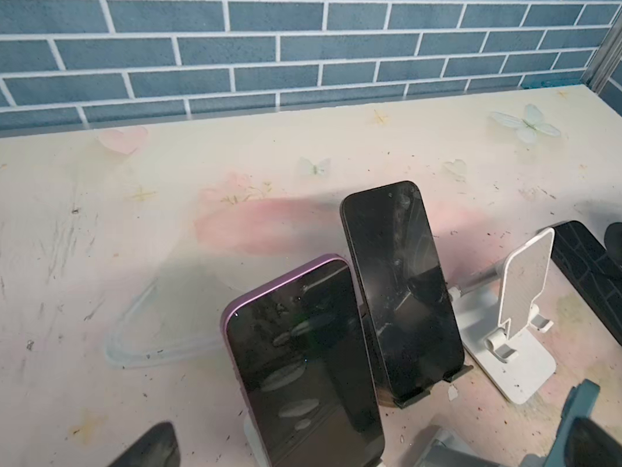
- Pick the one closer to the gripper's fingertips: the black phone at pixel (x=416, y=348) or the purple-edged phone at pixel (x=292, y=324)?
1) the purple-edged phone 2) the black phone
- 1) the purple-edged phone
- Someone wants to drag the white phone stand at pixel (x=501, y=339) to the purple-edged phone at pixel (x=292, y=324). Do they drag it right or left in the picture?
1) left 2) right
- 1) left
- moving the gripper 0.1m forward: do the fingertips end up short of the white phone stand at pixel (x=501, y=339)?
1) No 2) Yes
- 2) Yes
